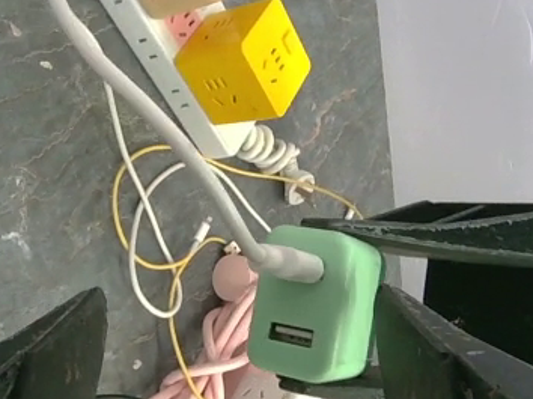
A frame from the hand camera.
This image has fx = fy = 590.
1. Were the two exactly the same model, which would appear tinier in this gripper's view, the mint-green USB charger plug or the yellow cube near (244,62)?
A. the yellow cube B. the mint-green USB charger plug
A
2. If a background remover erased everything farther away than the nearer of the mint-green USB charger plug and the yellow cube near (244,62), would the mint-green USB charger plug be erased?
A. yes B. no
B
